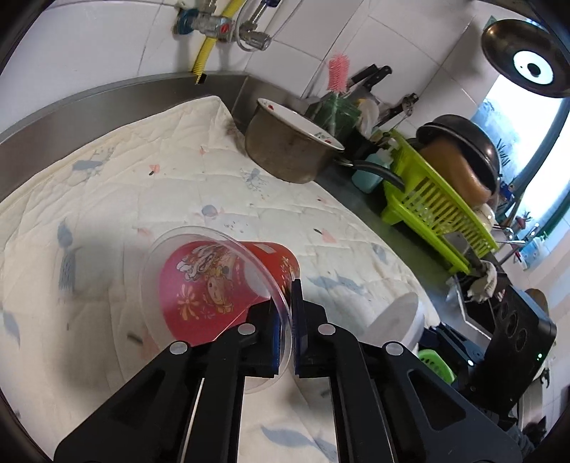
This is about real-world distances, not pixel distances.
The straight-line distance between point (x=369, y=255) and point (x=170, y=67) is 44 cm.
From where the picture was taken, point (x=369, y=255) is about 35 cm away.
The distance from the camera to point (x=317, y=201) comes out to 38 cm.
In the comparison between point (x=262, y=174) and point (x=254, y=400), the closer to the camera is point (x=254, y=400).
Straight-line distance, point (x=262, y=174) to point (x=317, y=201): 11 cm.
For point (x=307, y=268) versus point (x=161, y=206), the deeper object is point (x=307, y=268).
